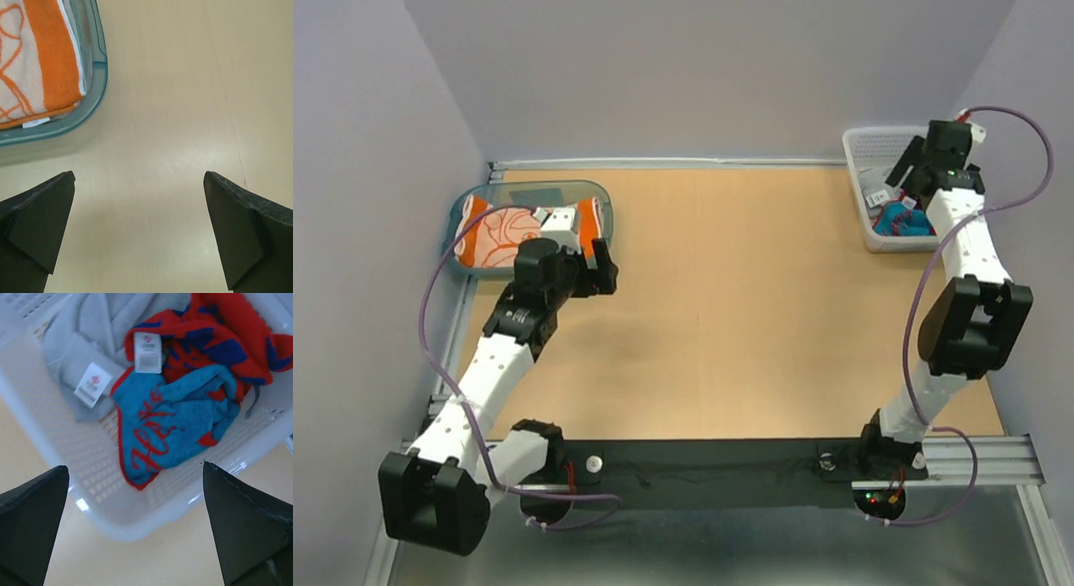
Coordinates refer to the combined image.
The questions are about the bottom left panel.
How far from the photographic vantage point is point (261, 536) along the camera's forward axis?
0.08 meters

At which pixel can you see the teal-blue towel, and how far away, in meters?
(175, 421), 0.309 meters

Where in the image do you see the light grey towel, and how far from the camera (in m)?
(98, 324), 0.310 m

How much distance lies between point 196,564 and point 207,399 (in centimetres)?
21.1

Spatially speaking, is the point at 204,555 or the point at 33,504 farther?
the point at 204,555

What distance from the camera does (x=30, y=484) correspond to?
0.364 ft

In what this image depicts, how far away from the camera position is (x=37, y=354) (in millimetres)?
336

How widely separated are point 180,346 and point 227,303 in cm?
6.8

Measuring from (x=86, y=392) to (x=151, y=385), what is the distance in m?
0.08

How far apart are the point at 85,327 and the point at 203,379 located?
15.6cm

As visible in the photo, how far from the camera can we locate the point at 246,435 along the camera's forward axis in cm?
26.7

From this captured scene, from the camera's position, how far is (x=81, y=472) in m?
0.26

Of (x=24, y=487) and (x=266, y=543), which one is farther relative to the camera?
(x=24, y=487)

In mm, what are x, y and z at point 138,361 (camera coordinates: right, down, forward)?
(-10, -91, 300)

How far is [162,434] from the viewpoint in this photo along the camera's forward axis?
31.1cm

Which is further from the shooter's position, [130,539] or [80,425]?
[80,425]

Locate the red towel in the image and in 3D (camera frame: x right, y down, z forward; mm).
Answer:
(227, 336), at (80, -102, 254)

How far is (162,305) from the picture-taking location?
32.8 centimetres

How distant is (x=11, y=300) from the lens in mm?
328

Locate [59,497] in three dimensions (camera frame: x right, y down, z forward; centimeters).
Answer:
(-4.5, 3.0, 13.2)
